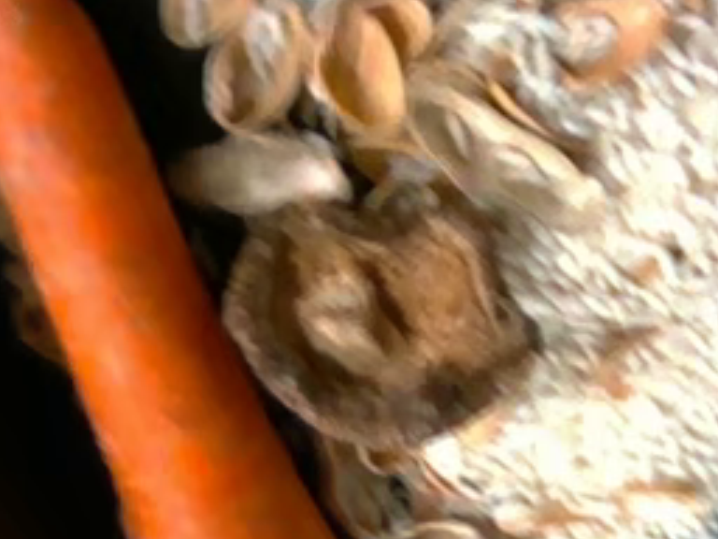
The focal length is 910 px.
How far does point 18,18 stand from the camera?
0.423 feet

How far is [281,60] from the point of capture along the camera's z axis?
14.5cm

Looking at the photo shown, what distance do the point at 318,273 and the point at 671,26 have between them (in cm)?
6.5

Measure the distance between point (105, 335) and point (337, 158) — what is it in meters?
0.045

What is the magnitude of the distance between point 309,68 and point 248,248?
2.9 centimetres

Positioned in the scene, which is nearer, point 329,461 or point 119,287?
point 119,287

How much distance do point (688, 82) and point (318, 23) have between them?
0.058m

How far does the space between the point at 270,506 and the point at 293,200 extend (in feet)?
0.158

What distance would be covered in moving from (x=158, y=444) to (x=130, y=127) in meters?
0.047

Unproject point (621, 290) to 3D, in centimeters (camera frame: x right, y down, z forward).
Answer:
(4.3, 0.4, 15.2)

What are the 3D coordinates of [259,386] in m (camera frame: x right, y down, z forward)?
(-0.016, 0.019, 0.144)

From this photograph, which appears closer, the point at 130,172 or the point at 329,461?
the point at 130,172

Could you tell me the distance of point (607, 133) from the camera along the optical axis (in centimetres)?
14.5

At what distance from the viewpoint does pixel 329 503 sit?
0.517 feet

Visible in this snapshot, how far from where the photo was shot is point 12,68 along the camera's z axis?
0.421 ft

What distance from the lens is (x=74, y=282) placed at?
129 mm

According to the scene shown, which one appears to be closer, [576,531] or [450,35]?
[450,35]

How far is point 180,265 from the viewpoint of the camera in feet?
0.446

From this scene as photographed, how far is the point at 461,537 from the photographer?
6.57 inches

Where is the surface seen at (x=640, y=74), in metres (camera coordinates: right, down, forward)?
(0.043, -0.030, 0.144)

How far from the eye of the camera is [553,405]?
6.23 inches
